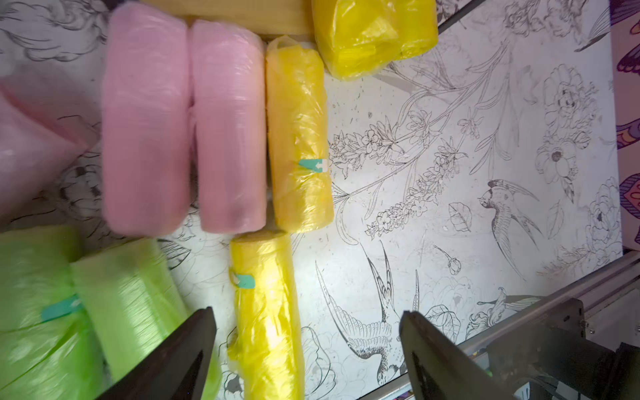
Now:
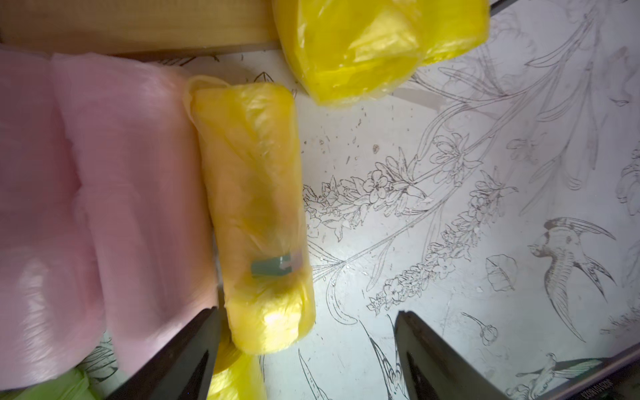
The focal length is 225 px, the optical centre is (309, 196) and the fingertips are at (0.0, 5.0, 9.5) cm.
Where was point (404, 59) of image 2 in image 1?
[390, 46]
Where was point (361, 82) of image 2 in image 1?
[362, 65]
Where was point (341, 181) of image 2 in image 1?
[347, 135]
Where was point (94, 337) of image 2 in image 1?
[183, 217]
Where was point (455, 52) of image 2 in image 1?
[419, 49]
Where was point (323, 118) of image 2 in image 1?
[335, 90]
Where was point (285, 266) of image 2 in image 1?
[319, 167]
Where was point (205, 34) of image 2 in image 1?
[269, 26]
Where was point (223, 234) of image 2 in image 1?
[279, 145]
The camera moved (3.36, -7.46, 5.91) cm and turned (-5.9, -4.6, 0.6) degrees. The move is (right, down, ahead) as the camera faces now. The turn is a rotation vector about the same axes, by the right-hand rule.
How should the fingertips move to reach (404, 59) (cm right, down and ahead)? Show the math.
Match in image 1: (390, 46)
Lens distortion: small, but non-square pixels can throw off triangulation
Depth ≈ 10.8 cm
Right of the camera ≈ 4.6 cm
Down from the camera ≈ -6.2 cm
From the fingertips = (right, down, depth) - fingertips = (4.6, -6.2, 10.8) - (0.0, 5.0, 9.5) = (4.6, -11.2, 1.3) cm
Between the fingers? no
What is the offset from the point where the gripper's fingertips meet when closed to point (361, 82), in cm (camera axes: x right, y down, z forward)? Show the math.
Match in image 1: (362, 65)
Lens distortion: small, but non-square pixels can throw off triangulation
Depth ≈ 11.7 cm
Right of the camera ≈ 2.7 cm
Down from the camera ≈ -5.5 cm
From the fingertips = (right, down, depth) - fingertips = (2.7, -5.5, 11.7) - (0.0, 5.0, 9.5) = (2.7, -10.5, 2.2) cm
Between the fingers? no
